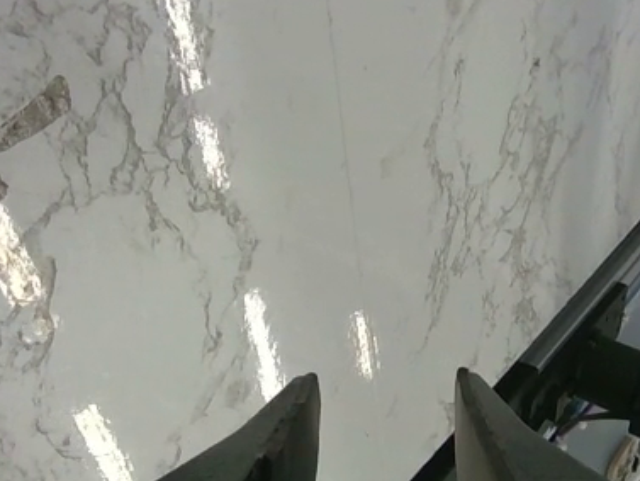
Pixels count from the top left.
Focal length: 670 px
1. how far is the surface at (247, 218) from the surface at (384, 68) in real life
0.088 meters
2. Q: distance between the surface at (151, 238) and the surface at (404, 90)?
0.134 meters
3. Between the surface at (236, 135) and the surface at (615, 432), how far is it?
0.807 meters
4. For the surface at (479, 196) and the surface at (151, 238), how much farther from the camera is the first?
0.153 meters
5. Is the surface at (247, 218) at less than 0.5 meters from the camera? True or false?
true
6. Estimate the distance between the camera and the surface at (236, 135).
0.232 meters
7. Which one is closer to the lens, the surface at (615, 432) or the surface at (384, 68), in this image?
the surface at (384, 68)
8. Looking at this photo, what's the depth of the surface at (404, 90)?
0.294 meters
